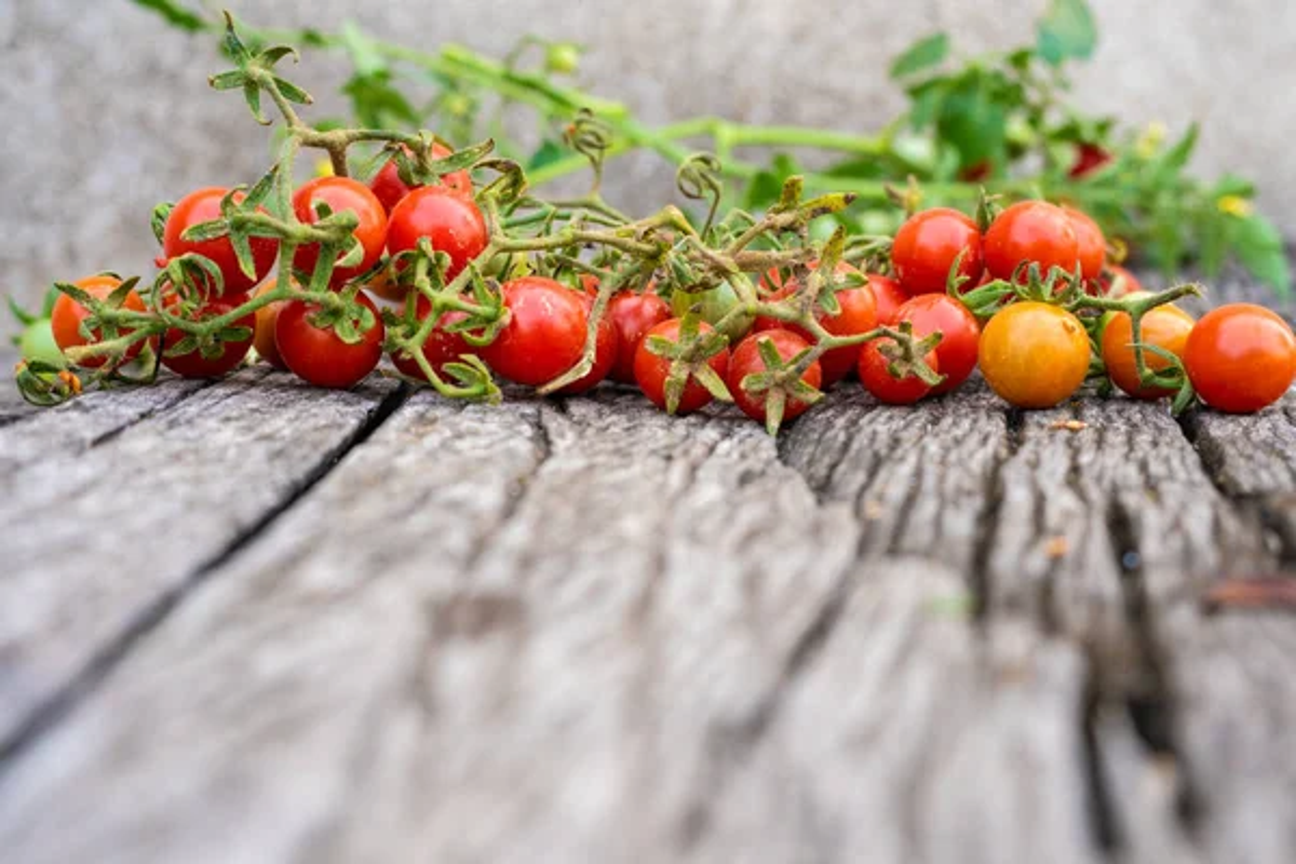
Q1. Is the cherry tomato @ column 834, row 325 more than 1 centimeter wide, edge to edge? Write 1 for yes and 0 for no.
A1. 1

